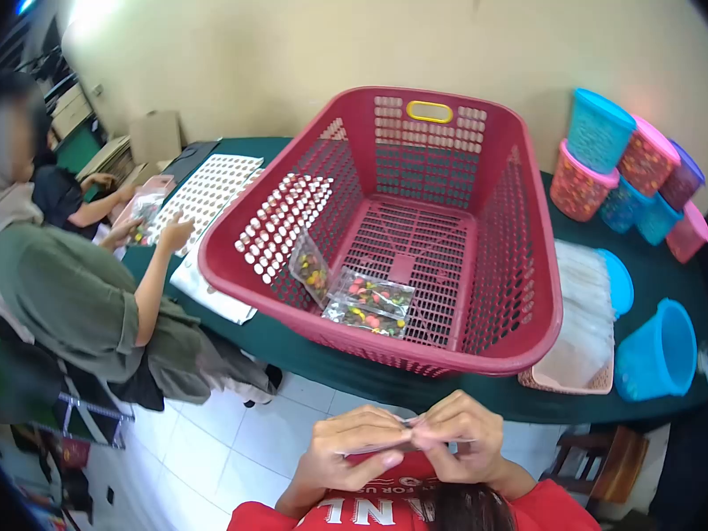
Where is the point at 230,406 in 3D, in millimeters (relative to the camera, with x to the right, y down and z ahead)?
(-623, 712, 1135)

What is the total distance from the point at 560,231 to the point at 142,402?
1285 millimetres

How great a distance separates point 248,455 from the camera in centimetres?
104.8

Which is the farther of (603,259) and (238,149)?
(238,149)

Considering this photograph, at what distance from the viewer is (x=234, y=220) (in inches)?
13.93

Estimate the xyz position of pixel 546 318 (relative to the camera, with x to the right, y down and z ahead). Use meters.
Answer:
(0.191, 0.055, 0.217)

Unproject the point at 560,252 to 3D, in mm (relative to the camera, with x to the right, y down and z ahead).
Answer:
(430, -24, 447)

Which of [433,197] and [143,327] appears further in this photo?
[433,197]

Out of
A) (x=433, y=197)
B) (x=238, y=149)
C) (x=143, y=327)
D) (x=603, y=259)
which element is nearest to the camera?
(x=143, y=327)

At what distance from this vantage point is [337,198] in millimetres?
617

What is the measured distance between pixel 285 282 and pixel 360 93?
1.423 ft

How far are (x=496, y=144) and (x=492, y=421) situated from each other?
55.0cm

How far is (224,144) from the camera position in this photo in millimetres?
1048

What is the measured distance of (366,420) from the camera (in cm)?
18.5

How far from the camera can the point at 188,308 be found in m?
0.628

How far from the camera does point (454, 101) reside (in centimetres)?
48.7

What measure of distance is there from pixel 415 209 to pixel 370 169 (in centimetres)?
15.9

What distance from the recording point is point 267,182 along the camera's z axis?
0.397 m

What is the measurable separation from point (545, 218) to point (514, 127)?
0.262 meters

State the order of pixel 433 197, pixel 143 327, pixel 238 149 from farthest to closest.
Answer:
pixel 238 149 > pixel 433 197 > pixel 143 327

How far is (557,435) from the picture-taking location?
846 mm

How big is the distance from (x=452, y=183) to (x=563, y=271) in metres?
0.349
